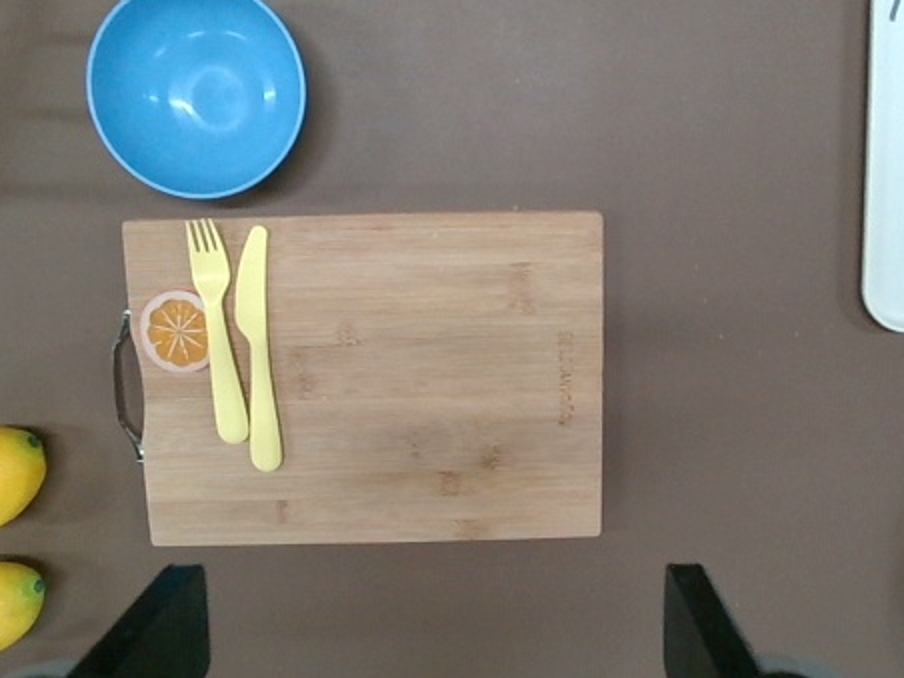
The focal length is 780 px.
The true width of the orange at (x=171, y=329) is 45 millimetres.
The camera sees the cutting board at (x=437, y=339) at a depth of 542 millimetres.
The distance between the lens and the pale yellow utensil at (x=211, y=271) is 528 millimetres.
